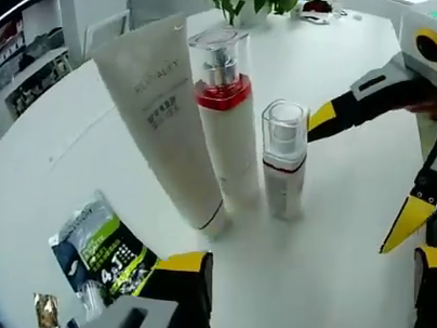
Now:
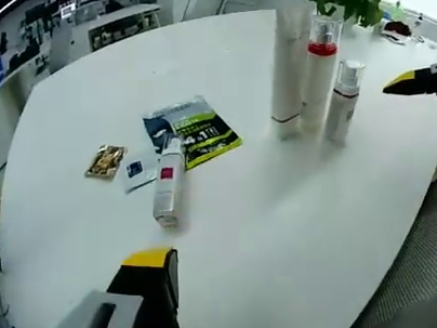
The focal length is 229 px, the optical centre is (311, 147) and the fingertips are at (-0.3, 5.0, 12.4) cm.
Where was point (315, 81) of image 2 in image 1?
[228, 148]
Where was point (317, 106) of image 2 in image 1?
[244, 176]
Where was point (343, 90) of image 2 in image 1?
[279, 162]
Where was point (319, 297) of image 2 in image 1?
out of view
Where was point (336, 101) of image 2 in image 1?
[273, 177]
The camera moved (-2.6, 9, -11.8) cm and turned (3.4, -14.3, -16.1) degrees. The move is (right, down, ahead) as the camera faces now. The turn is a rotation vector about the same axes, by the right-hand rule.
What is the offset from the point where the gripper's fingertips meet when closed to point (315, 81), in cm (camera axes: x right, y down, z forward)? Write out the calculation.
Same point in image 1: (228, 148)
Lens distortion: small
With the camera's turn undone = (228, 148) rotated by (-3.4, 14.3, 16.1) degrees = (289, 147)
Disparity in y = 147 - 81 = 66 px
Pixels from centre = 147 - 147 = 0 px
Depth = (focal length × move down - pixels from centre × move ahead) / disparity = (229 × 9 - 0 × (-11.8)) / 66 = (2061 - 0) / 66 = 2061 / 66 = 31.2 cm
Right of the camera ≈ 0.6 cm
Down from the camera ≈ -9.2 cm
Offset = (right, down, depth) - fingertips = (0.6, -9.2, 31.2) - (-0.3, 5.0, 12.4) = (0.9, -14.2, 18.8) cm
Between the fingers? no
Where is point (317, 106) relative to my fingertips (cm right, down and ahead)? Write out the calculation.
Same point in image 1: (244, 176)
Lens distortion: small
With the camera's turn undone = (244, 176) rotated by (-3.4, 14.3, 16.1) degrees = (295, 177)
Disparity in y = 177 - 106 = 71 px
Pixels from centre = 177 - 147 = 30 px
Depth = (focal length × move down - pixels from centre × move ahead) / disparity = (229 × 9 - 30 × (-11.8)) / 71 = (2061 - (-354)) / 71 = 2415 / 71 = 34.0 cm
Right of the camera = (x - centre x) × depth / focal length = (317 - 311) × 34.0 / 229 = 0.9 cm
Down from the camera = (y - centre y) × depth / focal length = (106 - 147) × 34.0 / 229 = -6.1 cm
Offset = (right, down, depth) - fingertips = (0.9, -6.1, 34.0) - (-0.3, 5.0, 12.4) = (1.2, -11.1, 21.6) cm
Between the fingers? no
